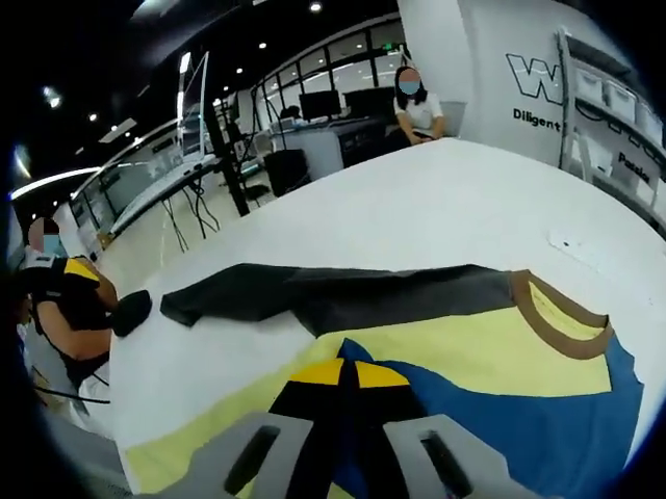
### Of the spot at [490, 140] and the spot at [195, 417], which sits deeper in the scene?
The spot at [490, 140], it's more distant.

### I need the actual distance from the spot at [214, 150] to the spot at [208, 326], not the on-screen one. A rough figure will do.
My estimate is 0.49 metres.

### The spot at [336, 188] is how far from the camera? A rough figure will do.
It's 0.40 metres away.

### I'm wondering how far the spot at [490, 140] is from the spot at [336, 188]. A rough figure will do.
roughly 2.31 metres

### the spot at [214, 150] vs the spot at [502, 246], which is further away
My answer is the spot at [214, 150].

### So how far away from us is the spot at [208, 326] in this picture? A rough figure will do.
It's roughly 0.19 metres from the lens.

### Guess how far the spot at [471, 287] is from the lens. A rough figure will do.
0.17 metres from the camera.

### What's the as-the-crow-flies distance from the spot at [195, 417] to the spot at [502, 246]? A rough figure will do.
Best guess: 0.35 metres.

